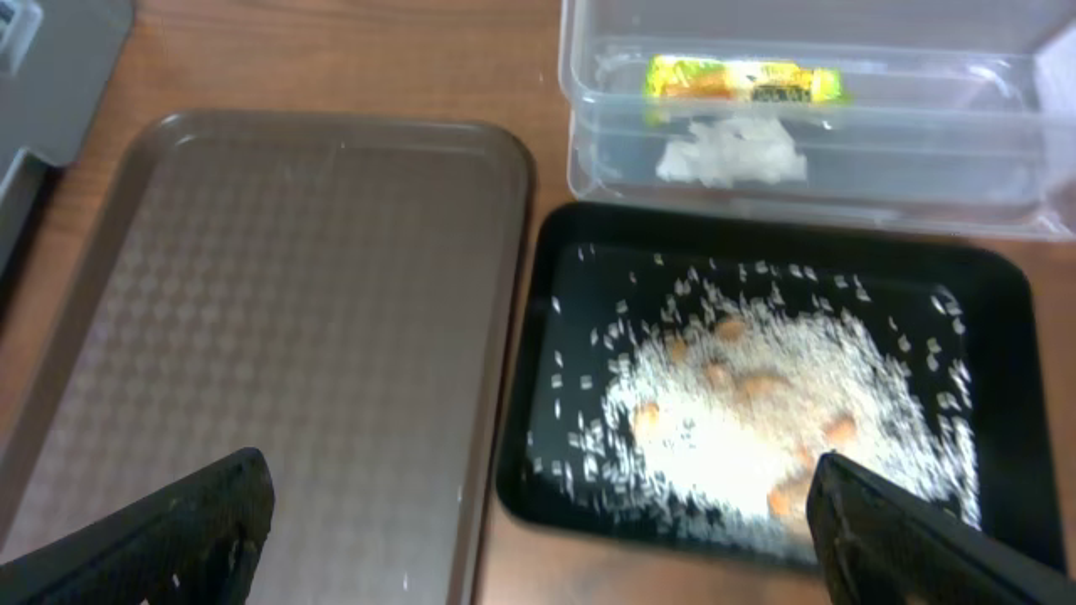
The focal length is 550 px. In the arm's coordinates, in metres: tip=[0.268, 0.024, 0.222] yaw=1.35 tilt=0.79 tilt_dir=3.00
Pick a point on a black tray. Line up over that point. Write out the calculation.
Black tray: pixel (602, 241)
Where the gripper would land: (568, 504)
Offset right in the picture ~ 0.026 m
Offset up in the picture ~ 0.159 m
Picture right, in the arm's axes = (cos(yaw), sin(yaw)) = (cos(1.35), sin(1.35)) = (0.219, 0.976)
Picture up, in the arm's axes = (-sin(yaw), cos(yaw)) = (-0.976, 0.219)
Move = offset right * picture right + offset up * picture up = 0.026 * (0.219, 0.976) + 0.159 * (-0.976, 0.219) = (-0.149, 0.060) m
Target = tip + move = (0.268, 0.024) + (-0.149, 0.060) = (0.119, 0.084) m
Length of the move = sqrt((-0.149)**2 + 0.060**2) = 0.161 m
Lined up already (within 0.02 m)? 0.161 >= 0.02, so no
